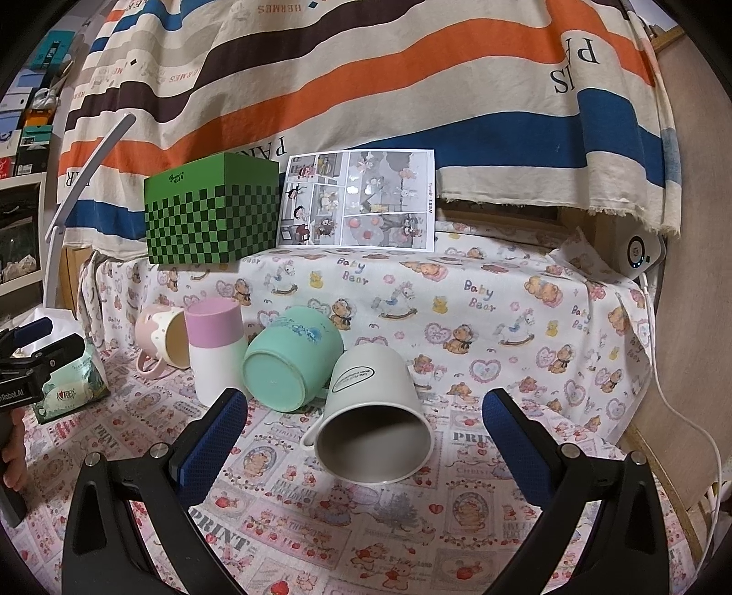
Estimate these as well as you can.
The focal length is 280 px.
What distance is the comic sheet seen at x=357, y=199 from the camera at, in inches? Number only.
14.8
Next: depth of the pink-and-white cup seen at x=165, y=336 minus depth of the mint cup seen at x=291, y=354. I need it in inches. Number only.
1.8
distance camera the spot at pixel x=384, y=198
I need it in inches. Number only.
14.6
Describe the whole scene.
Several cups and mugs, some lying on their sides, sit on a surface covered with pink-and-white printed cloth. Behind them are a checkered box and a sheet of comic panels on a ledge draped in teddy bear fabric, with a large striped cloth hanging above. Black gripper fingers with blue pads reach in from the bottom, and part of another gripper shows at the left edge.
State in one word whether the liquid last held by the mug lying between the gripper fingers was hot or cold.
Unknown
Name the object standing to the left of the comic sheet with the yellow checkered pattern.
A box, but its checks are green and black.
